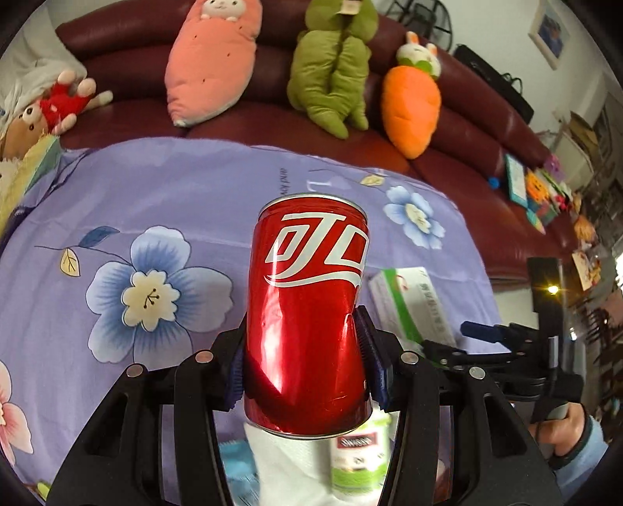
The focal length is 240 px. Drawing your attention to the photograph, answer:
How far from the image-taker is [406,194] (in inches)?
16.45

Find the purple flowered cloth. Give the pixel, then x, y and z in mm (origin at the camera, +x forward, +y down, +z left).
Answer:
(155,194), at (261, -78, 205)

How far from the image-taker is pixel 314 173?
36.8cm

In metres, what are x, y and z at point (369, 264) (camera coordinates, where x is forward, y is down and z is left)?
(0.301, 0.014, -0.074)

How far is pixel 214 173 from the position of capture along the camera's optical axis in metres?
0.306

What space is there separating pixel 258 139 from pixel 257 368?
1.728 feet

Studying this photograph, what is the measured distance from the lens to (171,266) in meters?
0.219

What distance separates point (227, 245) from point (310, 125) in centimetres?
49.4

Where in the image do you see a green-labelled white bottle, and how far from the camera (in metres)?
[359,456], 0.129 metres

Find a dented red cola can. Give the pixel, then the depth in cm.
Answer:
(307, 311), 8.4 cm

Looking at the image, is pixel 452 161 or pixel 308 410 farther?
pixel 452 161

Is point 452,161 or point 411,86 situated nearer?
point 411,86

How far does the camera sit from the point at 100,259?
196mm

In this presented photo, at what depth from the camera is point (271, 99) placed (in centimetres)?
64.0

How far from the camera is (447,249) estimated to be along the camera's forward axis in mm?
372

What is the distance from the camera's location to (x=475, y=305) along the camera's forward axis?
317 mm

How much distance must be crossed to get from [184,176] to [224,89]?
384 millimetres

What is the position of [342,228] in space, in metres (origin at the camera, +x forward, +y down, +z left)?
(0.096, -0.010, -0.013)

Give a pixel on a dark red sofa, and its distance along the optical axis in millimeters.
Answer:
(253, 116), 563 millimeters

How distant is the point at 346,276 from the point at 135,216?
0.279m

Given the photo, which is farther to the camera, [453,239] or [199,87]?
[199,87]
